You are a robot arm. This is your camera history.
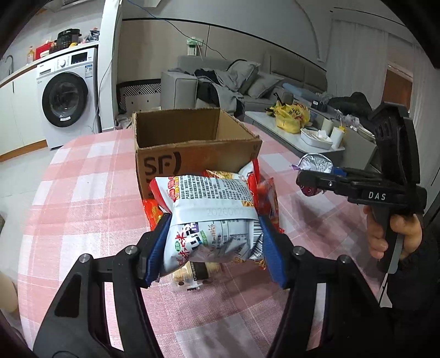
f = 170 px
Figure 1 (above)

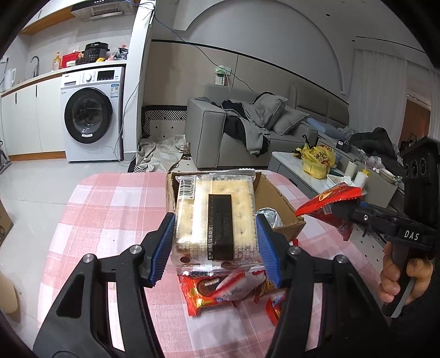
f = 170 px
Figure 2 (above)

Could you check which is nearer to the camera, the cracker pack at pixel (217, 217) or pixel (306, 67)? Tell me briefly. The cracker pack at pixel (217, 217) is the nearer one.
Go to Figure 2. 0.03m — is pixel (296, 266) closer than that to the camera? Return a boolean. false
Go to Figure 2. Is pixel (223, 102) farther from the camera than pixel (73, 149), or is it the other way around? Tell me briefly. My answer is pixel (223, 102).
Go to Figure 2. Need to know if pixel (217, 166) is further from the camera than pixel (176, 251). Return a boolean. true
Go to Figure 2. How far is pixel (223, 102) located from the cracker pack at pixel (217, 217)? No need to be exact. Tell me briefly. About 2.7m, straight-line.
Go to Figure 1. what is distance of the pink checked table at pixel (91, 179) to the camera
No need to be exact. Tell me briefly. It's roughly 0.4m from the lens.
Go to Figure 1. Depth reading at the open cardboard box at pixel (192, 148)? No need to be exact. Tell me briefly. Close to 0.3m.
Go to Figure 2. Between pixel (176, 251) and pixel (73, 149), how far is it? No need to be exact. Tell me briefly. My estimate is 2.5m.
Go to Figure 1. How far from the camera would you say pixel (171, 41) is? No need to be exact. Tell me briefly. I'd estimate 2.1m.
